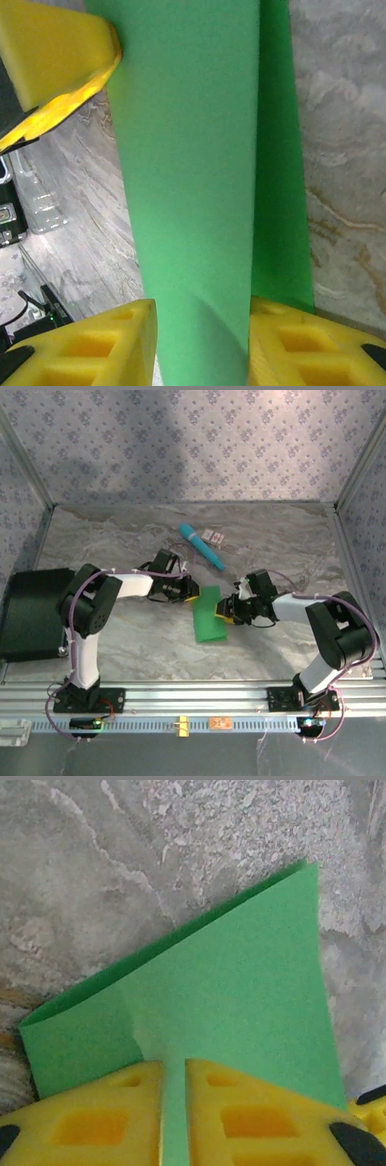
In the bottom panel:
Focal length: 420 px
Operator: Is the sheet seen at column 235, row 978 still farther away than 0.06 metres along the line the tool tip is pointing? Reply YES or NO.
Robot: NO
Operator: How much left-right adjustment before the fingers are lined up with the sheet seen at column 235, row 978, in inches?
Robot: The sideways correction needed to align the end effector with the sheet seen at column 235, row 978 is 0.7 inches right.
